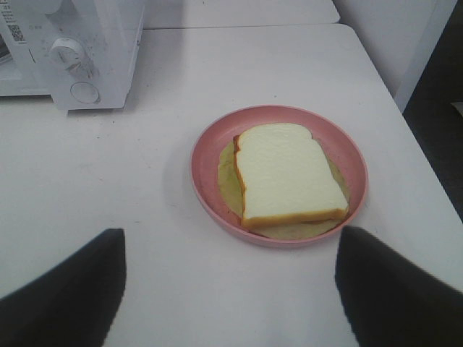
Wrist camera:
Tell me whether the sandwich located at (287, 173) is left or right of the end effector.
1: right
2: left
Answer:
1: right
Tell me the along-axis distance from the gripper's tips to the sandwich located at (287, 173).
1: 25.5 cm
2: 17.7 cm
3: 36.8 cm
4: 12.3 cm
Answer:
1: 25.5 cm
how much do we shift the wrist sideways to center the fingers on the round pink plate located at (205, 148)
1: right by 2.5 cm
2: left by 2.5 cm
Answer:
2: left by 2.5 cm
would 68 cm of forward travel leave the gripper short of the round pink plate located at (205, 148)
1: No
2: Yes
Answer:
1: No
